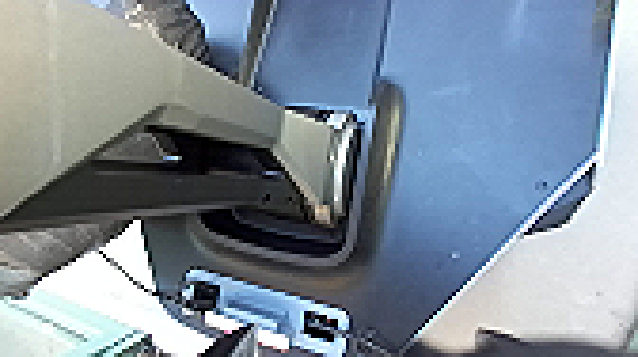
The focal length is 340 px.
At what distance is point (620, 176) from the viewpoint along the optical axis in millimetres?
548

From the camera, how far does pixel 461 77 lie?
0.372m

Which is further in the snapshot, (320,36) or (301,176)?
(320,36)

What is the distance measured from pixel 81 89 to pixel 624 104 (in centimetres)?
72.6

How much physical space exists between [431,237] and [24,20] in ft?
1.147

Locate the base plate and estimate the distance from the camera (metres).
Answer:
(476,161), 0.357 metres

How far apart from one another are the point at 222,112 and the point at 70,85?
0.263ft

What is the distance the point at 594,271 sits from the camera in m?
0.530

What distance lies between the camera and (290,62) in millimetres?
468

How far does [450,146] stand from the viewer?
0.365m

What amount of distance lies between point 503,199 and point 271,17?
0.383 m

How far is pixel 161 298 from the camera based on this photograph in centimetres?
45.7

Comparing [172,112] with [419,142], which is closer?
[172,112]

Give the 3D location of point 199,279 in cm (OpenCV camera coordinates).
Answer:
(-15.3, 13.1, 44.4)

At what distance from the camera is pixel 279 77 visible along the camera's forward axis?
1.547ft

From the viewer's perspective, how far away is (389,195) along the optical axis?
1.227 ft

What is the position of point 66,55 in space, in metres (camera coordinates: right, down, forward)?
(-0.076, -0.037, 0.103)

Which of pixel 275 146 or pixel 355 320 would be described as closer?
pixel 275 146
